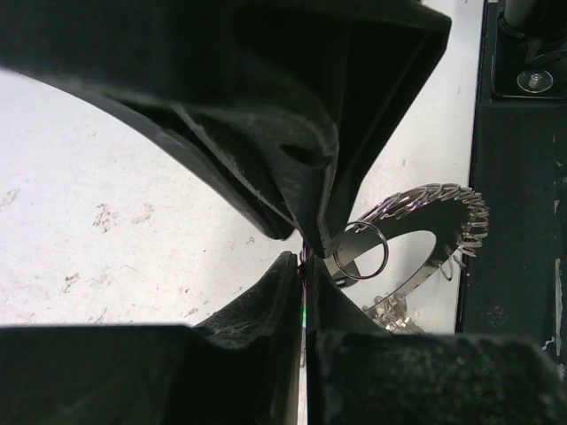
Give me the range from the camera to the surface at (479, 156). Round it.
Around 32 cm
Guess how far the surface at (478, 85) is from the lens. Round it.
Around 36 cm
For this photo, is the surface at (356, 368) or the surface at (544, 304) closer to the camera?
The surface at (356, 368)
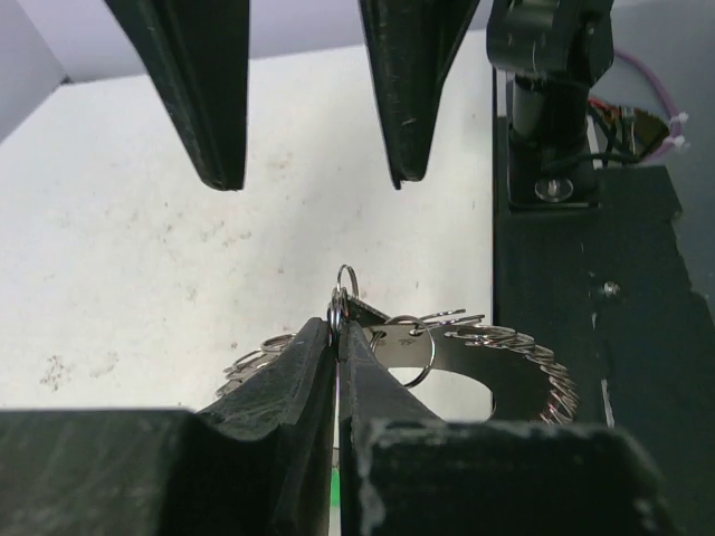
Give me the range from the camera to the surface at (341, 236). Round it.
Around 43 cm
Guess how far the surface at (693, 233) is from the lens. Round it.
Around 36 cm
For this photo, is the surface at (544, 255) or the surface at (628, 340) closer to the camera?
The surface at (628, 340)
